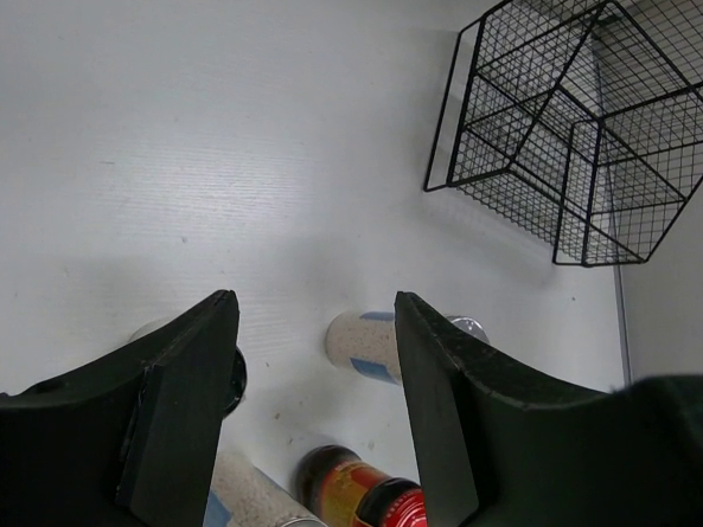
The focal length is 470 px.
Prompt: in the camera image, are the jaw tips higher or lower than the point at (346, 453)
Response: The jaw tips are higher in the camera image.

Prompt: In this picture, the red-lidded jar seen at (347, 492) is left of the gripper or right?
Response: To bring the tool in line with the red-lidded jar seen at (347, 492), nudge it right.

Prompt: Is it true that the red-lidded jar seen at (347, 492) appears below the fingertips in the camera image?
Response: Yes.

